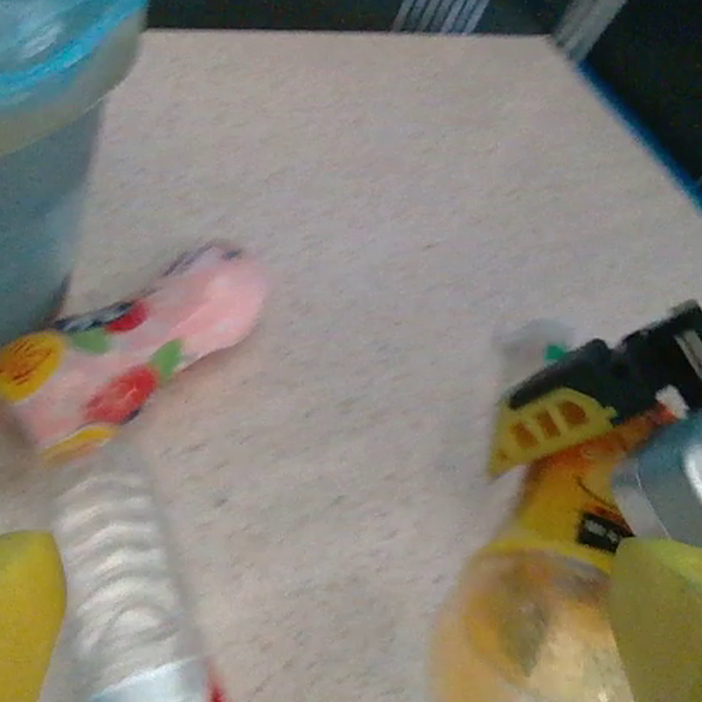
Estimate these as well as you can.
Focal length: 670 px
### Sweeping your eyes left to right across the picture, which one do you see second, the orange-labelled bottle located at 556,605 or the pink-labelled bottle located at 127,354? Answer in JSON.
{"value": "the orange-labelled bottle"}

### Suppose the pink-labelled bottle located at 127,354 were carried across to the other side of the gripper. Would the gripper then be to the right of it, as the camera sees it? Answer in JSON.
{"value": "no"}

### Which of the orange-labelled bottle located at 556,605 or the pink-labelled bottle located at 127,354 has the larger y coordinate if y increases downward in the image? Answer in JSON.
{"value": "the orange-labelled bottle"}

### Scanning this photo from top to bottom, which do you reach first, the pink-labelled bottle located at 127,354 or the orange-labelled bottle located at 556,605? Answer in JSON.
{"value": "the pink-labelled bottle"}

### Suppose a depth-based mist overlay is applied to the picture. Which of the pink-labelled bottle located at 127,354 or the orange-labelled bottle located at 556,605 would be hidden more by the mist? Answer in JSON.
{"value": "the pink-labelled bottle"}

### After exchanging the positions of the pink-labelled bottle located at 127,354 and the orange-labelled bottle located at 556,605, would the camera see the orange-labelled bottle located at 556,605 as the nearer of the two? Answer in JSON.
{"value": "no"}

